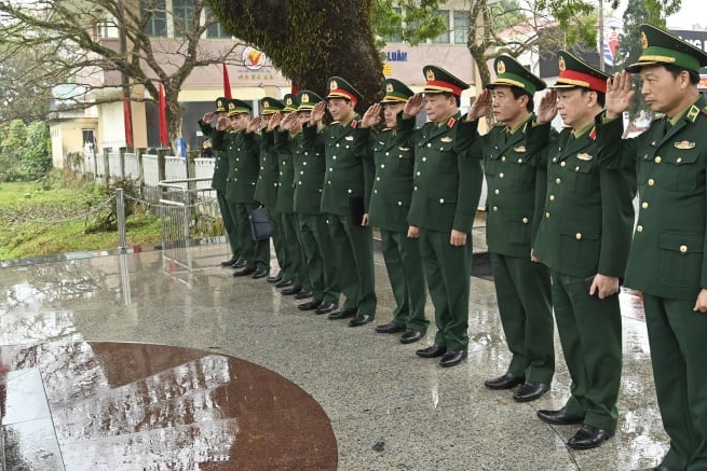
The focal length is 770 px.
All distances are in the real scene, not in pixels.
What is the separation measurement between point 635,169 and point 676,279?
83 centimetres

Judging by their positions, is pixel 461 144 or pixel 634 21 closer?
pixel 461 144

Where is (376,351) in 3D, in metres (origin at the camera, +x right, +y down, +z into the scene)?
(0.18, 0.89, 6.00)

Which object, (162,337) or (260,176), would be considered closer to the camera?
(162,337)

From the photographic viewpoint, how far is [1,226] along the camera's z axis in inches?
804

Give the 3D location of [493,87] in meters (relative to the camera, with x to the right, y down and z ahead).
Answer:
(0.91, -0.96, 4.90)

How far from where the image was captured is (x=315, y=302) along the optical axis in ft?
24.6

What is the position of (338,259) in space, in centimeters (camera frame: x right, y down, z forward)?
(-14, 22, 723)

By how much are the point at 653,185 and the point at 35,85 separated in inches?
972

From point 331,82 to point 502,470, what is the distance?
166 inches

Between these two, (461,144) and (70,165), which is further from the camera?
(70,165)

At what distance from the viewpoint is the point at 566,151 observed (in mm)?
4169

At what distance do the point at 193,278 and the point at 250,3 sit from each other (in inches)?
129

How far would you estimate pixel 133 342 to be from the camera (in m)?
6.51

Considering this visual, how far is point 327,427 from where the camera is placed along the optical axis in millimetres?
4495

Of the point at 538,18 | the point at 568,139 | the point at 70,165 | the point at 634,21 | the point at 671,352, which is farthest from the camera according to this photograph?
the point at 634,21

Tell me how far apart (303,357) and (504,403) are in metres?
1.77

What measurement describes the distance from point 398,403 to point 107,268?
21.0 feet

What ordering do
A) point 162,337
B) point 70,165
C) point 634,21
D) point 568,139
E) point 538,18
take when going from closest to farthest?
point 568,139 → point 162,337 → point 538,18 → point 70,165 → point 634,21

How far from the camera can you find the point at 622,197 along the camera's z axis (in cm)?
395

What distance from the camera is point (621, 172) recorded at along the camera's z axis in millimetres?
3938

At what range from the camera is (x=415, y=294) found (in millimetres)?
6270

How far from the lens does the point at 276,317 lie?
23.7 feet
